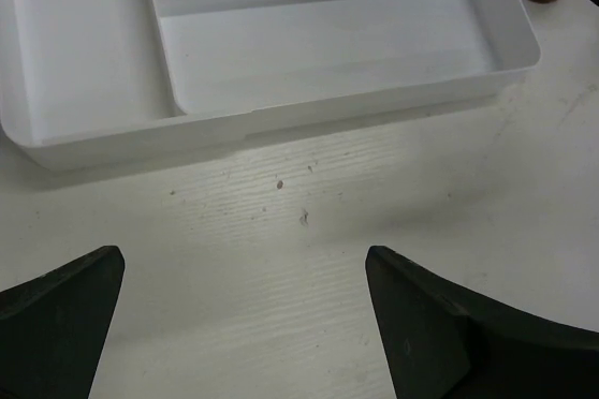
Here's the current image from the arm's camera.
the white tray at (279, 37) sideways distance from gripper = Right 2.2 centimeters.
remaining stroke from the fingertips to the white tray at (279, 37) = 21.0 centimeters.
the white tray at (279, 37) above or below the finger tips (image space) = Above.
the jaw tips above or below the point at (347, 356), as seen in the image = Above.
